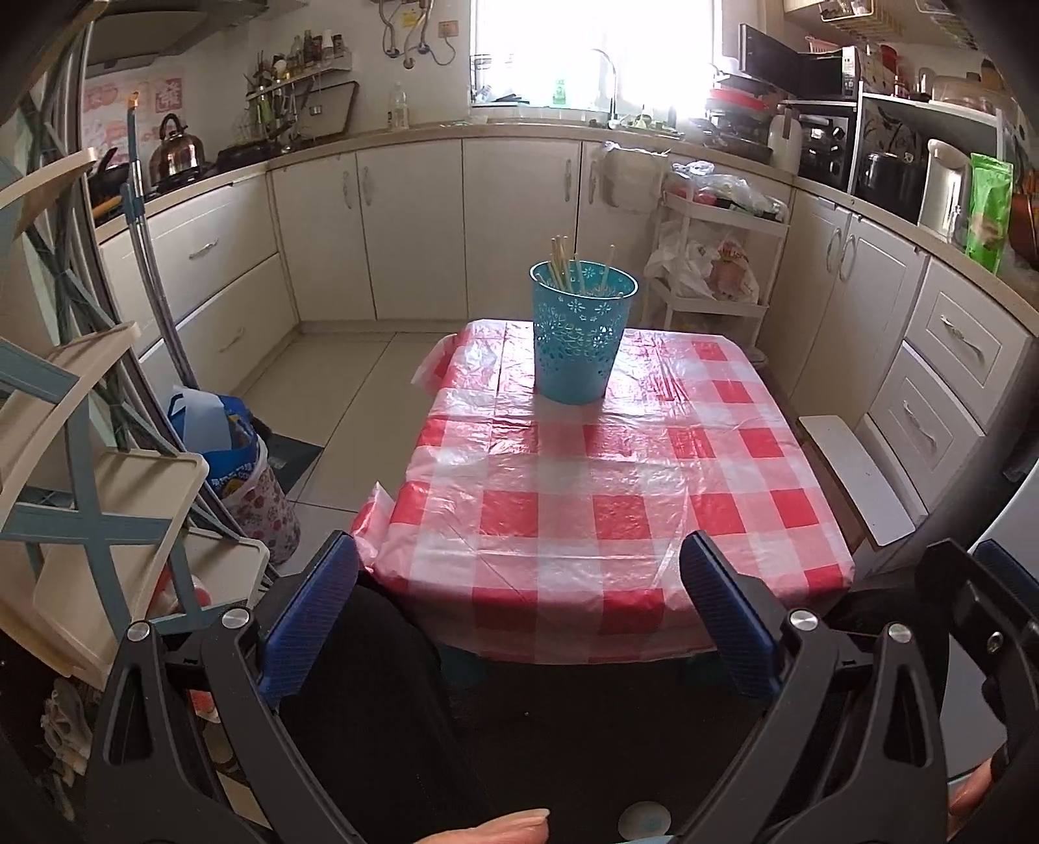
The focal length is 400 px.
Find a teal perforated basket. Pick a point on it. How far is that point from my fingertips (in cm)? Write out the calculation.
Where the fingertips would meet: at (516, 526), depth ~ 13.1 cm
Teal perforated basket: at (580, 338), depth ~ 47.7 cm
Ahead = object depth - fingertip depth = 47.7 - 13.1 = 34.6 cm
Right of the fingertips ~ 7.8 cm
Down from the fingertips ~ -13.7 cm
Straight-line distance = sqrt(ahead**2 + right**2 + down**2) = sqrt(34.6**2 + 7.8**2 + (-13.7)**2) = 38.0 cm
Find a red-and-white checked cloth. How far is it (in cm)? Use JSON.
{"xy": [604, 494], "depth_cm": 42.7}
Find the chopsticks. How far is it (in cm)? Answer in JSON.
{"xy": [563, 265], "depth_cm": 50.6}
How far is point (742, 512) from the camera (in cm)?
39.8
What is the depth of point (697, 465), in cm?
45.9
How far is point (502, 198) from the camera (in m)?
1.190
